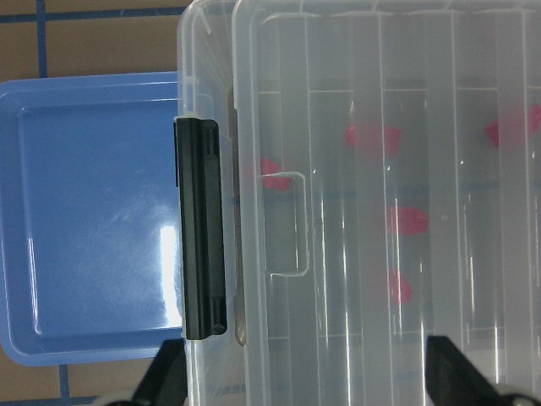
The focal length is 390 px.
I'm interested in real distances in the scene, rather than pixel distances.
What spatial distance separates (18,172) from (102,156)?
0.324 feet

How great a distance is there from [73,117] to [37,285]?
20.4 cm

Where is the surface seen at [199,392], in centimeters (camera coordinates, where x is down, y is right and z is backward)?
(13.6, -5.3, -27.9)

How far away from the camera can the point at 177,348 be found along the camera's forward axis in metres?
0.14

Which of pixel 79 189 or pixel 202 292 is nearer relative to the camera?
pixel 202 292

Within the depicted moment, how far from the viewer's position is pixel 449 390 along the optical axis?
0.412 ft

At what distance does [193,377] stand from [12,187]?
0.33 m

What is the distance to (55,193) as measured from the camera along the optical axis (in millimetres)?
465

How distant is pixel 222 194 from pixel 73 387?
362 millimetres

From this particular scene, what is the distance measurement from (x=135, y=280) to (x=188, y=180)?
0.812 ft

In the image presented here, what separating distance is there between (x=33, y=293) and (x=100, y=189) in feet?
0.48

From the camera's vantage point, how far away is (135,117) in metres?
0.47

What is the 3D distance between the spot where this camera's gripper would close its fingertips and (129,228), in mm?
360

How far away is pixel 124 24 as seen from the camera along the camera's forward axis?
18.42 inches

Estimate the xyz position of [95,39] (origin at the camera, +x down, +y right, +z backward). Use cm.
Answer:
(-19.5, -21.4, -46.6)

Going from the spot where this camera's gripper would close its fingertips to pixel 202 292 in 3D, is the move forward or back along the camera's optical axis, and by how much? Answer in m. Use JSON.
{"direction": "forward", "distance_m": 0.117}

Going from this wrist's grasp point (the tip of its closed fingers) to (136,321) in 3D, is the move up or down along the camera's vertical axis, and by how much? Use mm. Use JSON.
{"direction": "down", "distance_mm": 85}

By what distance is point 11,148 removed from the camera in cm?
45.2

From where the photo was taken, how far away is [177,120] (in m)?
0.27

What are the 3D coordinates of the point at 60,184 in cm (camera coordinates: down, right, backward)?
(-2.1, -25.5, -46.5)

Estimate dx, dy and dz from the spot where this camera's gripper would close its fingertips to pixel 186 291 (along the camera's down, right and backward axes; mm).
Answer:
(5, -74, -117)

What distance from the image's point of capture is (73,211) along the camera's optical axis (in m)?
0.47

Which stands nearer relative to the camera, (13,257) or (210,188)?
(210,188)

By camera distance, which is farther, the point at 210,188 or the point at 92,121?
the point at 92,121

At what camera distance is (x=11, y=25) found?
0.46 m
